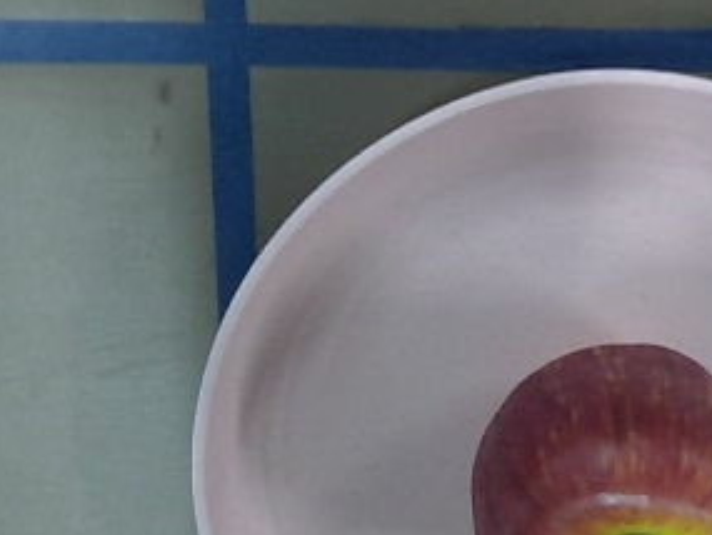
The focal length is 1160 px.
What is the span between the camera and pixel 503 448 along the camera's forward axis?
256 mm

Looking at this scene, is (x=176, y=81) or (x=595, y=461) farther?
(x=176, y=81)

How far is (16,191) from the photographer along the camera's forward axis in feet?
0.96

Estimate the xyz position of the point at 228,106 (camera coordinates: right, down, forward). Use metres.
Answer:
(-0.030, -0.039, 0.285)

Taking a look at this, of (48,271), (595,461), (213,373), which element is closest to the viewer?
(595,461)

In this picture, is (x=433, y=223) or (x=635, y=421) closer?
(x=635, y=421)

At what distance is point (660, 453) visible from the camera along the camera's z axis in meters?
0.23

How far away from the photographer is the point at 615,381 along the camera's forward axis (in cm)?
25.0

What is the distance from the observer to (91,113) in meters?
0.29

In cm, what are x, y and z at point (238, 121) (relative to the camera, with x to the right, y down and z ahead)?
(-2.8, -3.5, 28.6)

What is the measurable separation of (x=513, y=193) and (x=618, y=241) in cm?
3.0

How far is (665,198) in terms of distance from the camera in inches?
11.03

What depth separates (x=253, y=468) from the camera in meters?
0.30

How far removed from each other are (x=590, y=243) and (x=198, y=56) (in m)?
0.10

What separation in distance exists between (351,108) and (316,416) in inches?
3.10

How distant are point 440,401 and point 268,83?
9.1 cm

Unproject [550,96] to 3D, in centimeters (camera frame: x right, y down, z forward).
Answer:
(4.4, -3.9, 25.9)

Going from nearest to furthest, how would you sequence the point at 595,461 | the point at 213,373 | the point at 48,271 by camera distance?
the point at 595,461 → the point at 213,373 → the point at 48,271

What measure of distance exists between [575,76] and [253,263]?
94mm

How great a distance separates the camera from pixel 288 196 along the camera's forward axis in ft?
0.95

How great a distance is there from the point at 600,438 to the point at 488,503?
33 millimetres

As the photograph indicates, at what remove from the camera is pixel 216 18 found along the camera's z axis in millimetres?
280

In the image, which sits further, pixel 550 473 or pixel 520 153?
pixel 520 153
